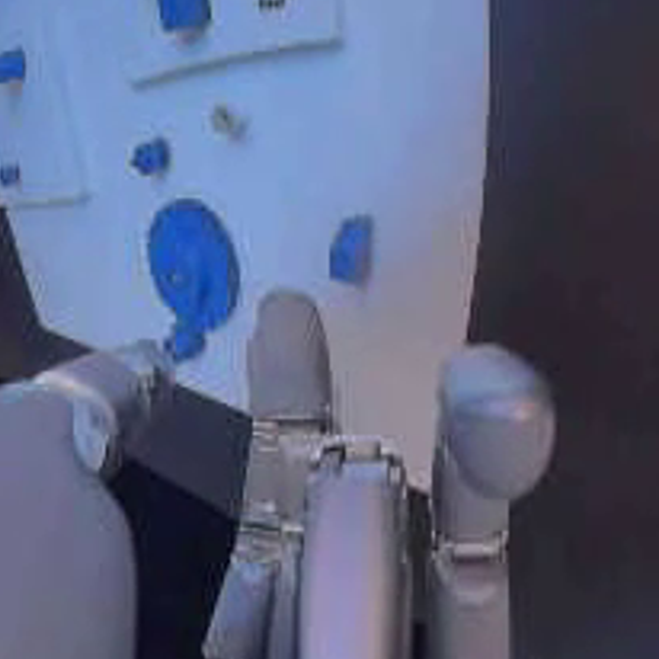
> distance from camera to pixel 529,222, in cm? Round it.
16 centimetres.
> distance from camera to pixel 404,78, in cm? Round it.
16 centimetres.
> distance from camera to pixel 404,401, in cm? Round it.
21 centimetres.
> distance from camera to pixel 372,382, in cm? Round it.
22 centimetres.
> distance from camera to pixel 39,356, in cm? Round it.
41 centimetres.
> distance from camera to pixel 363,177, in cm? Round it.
18 centimetres.
